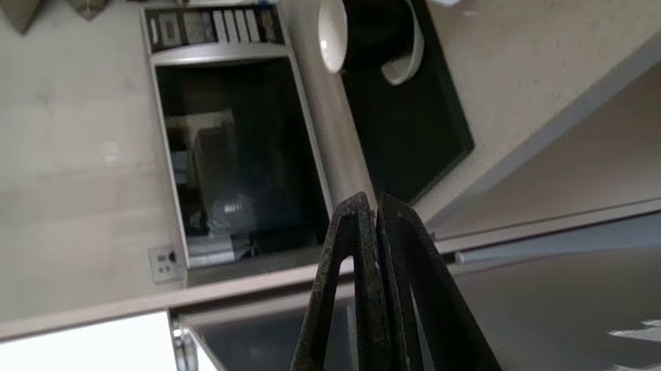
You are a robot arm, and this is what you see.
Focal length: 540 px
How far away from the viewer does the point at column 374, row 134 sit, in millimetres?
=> 792 millimetres
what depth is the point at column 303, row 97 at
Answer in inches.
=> 40.8 inches
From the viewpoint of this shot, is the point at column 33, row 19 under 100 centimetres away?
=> No
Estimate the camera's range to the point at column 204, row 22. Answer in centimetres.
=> 104.5 centimetres
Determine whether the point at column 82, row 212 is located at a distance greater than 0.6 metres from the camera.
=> Yes
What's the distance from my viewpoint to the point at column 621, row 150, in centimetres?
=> 107.6 centimetres
